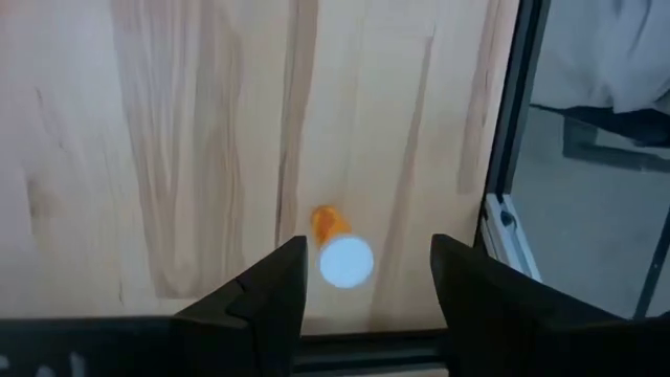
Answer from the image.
[request] Could you tell me the width of the white cap seen at [345, 261]?
[reply] around 1.1 in
